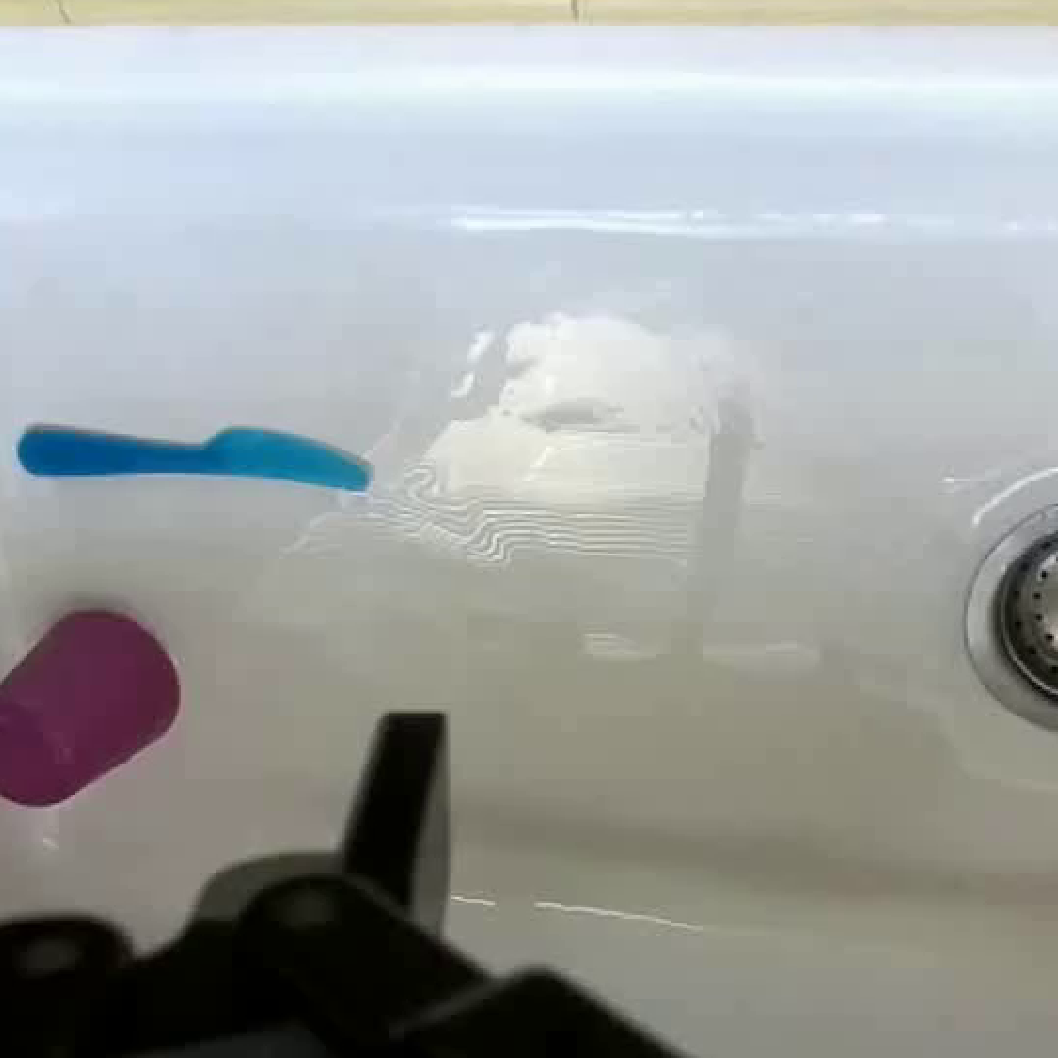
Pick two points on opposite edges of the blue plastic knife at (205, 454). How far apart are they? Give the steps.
Physical size ≈ 17.0 cm
Edge pixels: (16, 445), (367, 463)
Size in the image = √((367 − 16)² + (463 − 445)²) = 351 px
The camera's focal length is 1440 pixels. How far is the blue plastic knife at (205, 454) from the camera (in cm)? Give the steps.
Distance from the camera = focal length × physical size / size in the image = 1440 × 17.0 / 351 = 69.7 cm
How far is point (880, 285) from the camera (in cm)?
57.7
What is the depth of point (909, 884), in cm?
68.8
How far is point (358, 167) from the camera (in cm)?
58.2
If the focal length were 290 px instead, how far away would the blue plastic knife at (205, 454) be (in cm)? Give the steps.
Distance from the camera = focal length × physical size / size in the image = 290 × 17.0 / 351 = 14.0 cm
